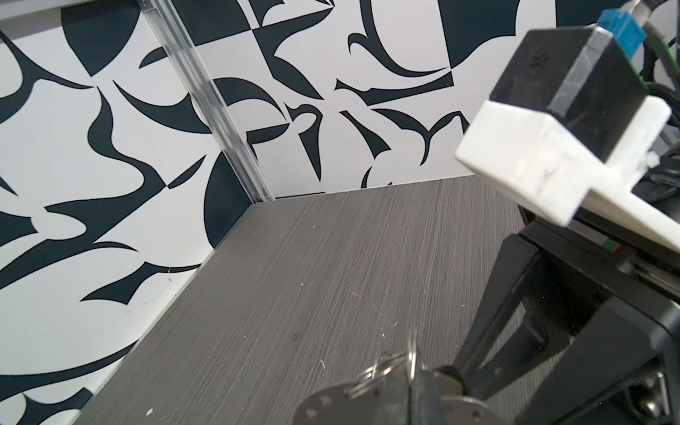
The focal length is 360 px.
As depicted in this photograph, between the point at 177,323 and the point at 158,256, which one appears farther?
the point at 158,256

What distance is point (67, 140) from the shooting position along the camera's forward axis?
1.858 ft

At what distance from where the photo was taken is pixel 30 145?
53.0 cm

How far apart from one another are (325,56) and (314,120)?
0.410 ft

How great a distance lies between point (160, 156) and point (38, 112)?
0.559ft

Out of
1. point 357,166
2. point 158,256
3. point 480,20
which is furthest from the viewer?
point 357,166

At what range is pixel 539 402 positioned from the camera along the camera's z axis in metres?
0.12

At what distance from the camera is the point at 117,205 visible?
0.62 m

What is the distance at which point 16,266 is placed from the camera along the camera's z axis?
50.9 centimetres

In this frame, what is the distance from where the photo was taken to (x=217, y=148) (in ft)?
2.63

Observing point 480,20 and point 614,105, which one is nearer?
point 614,105

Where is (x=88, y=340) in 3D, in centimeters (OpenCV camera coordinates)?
(-33.3, 16.0, 56.7)

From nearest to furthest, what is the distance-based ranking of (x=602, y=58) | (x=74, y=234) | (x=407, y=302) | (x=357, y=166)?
(x=602, y=58), (x=407, y=302), (x=74, y=234), (x=357, y=166)

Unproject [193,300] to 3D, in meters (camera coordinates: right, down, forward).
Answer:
(-0.221, 0.127, 0.618)

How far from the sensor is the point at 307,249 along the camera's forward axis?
23.99 inches

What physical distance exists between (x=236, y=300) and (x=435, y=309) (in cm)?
31.2

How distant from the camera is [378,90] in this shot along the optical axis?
646mm

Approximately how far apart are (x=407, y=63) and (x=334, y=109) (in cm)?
17.1

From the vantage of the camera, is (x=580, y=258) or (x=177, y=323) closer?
(x=580, y=258)

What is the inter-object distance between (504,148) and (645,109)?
0.04m

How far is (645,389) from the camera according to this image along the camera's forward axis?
0.365 ft

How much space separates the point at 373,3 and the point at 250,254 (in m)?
0.45

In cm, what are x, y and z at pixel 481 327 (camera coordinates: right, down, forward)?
(6.2, 4.7, 14.9)
